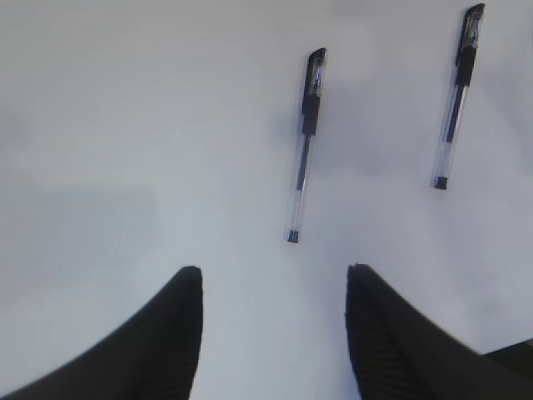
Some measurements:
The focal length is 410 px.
[request] Up or down in the image to point at the pen at (317, 58)? Answer in JSON.
[reply] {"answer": "up"}
[request] Give me the side offset to the pen at (317, 58), measured from the fingertips. (Unit: m) Answer in JSON. Use signs: + is right.
[reply] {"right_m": 0.035}
[request] find the forward offset of the pen at (317, 58) from the fingertips along the approach axis
(Unit: m) Answer in JSON.
[reply] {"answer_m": 0.232}
